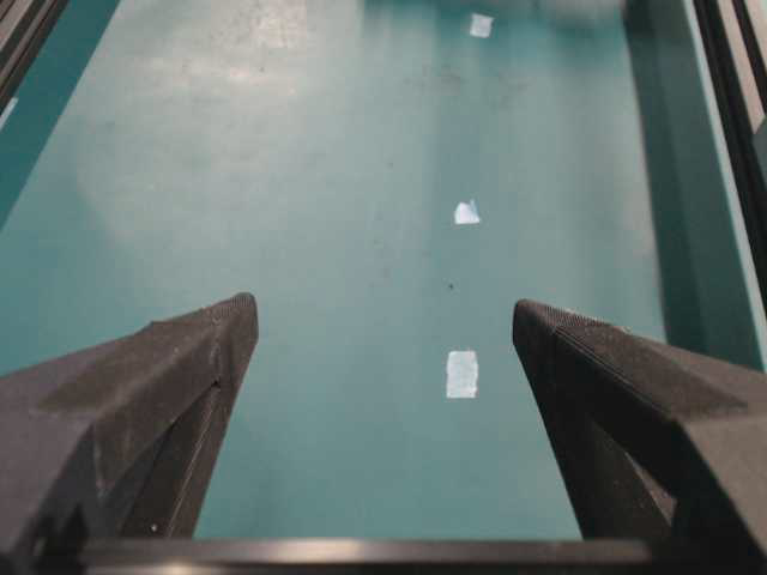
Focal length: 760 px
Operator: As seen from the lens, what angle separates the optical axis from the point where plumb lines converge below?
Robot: approximately 36°
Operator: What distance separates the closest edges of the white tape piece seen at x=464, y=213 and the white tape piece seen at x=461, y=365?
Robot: approximately 2.3 inches
